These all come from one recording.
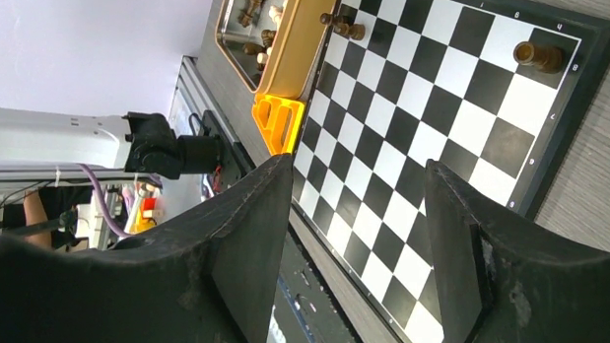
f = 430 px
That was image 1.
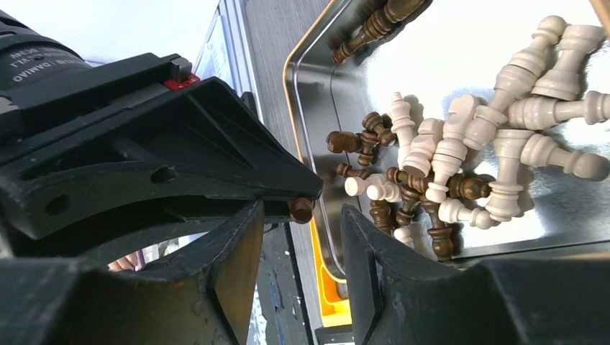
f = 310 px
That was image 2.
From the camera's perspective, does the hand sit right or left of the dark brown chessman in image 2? Left
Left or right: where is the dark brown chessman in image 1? Right
